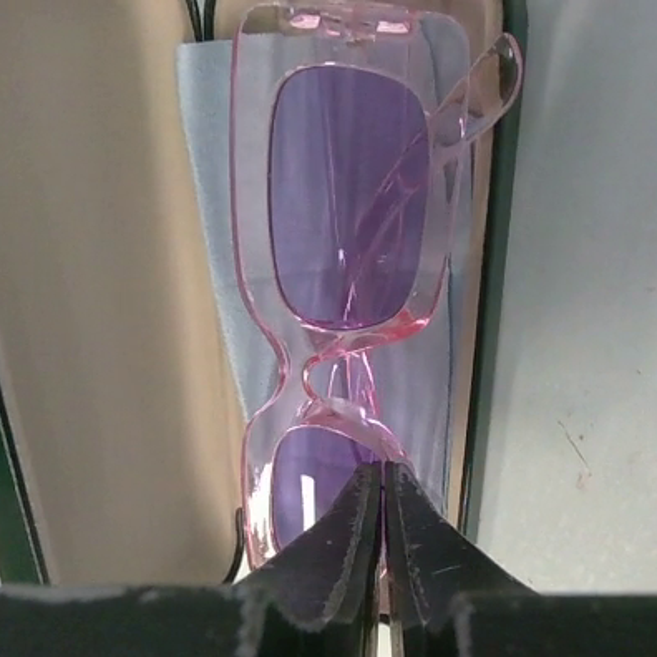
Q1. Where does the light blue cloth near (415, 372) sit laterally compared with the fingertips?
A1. Right: 0.8 centimeters

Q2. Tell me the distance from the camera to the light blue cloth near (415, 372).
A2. 15.2 centimeters

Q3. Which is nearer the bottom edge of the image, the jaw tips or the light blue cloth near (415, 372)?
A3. The jaw tips

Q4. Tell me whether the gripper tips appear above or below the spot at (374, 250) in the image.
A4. Below

